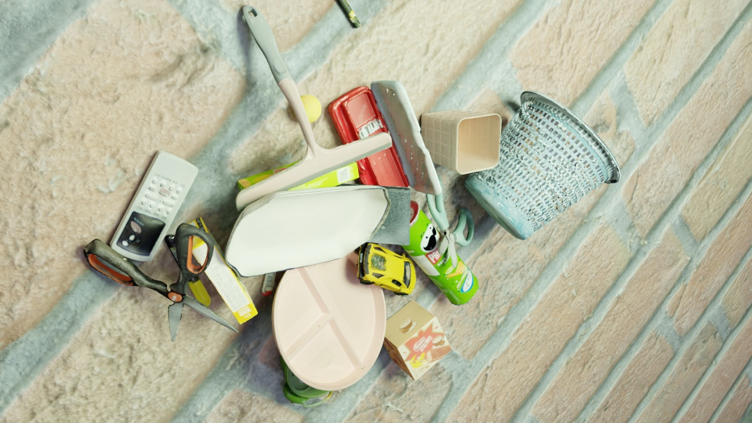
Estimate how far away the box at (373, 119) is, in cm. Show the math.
Edges: (382, 80), (426, 193)
Real span ≈ 19.0 cm
Span in the image = sqrt((426 - 382)^2 + (193 - 80)^2) = 121 px
Focal length ≈ 540 px
Distance = focal length * real span / span in the image = 540 * 19.0 / 121 = 84.8 cm
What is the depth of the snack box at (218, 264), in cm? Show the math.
Edges: (189, 222), (249, 319)
Real span ≈ 16.1 cm
Span in the image = sqrt((249 - 189)^2 + (319 - 222)^2) = 114 px
Distance = focal length * real span / span in the image = 540 * 16.1 / 114 = 76.3 cm
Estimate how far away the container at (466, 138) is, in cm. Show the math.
Edges: (421, 134), (501, 134)
Real span ≈ 13.2 cm
Span in the image = 501 - 421 = 80 px
Distance = focal length * real span / span in the image = 540 * 13.2 / 80 = 89.1 cm
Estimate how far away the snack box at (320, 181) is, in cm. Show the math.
Edges: (239, 179), (357, 178)
Real span ≈ 17.1 cm
Span in the image = sqrt((357 - 239)^2 + (179 - 178)^2) = 118 px
Distance = focal length * real span / span in the image = 540 * 17.1 / 118 = 78.3 cm
